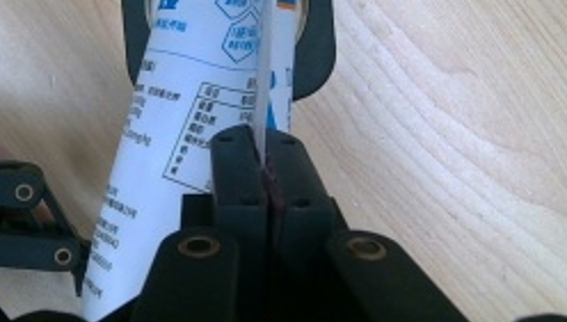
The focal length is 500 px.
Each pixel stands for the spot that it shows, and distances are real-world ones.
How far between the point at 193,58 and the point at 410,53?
16.3 centimetres

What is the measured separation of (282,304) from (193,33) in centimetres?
8.1

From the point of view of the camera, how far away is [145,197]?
13.2 cm

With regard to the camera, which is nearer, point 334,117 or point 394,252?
point 394,252

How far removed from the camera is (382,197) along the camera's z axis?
0.878ft

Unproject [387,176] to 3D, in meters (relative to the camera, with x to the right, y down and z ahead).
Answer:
(0.052, 0.008, 0.268)

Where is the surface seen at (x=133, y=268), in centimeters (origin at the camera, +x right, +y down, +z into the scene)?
(-4.0, 2.9, 12.9)

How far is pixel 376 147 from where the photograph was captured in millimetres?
266

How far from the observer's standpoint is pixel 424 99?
0.27 metres

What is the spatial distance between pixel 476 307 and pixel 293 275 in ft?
0.74

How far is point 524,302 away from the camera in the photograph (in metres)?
0.28

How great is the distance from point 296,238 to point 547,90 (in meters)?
0.24

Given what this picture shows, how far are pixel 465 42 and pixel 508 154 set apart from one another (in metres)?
0.06

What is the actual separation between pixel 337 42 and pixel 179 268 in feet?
0.69

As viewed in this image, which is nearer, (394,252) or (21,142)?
(394,252)

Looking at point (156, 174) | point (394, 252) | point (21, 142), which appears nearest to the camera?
point (394, 252)

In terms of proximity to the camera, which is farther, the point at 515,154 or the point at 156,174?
the point at 515,154

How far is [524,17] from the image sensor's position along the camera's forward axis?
10.86 inches

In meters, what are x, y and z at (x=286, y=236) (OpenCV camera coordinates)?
(0.000, 0.012, 0.081)

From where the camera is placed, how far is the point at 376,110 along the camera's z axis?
10.44 inches

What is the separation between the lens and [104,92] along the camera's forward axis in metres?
0.24

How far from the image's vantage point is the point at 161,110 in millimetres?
135

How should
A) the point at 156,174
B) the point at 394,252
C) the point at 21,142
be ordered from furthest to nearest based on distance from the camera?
1. the point at 21,142
2. the point at 156,174
3. the point at 394,252
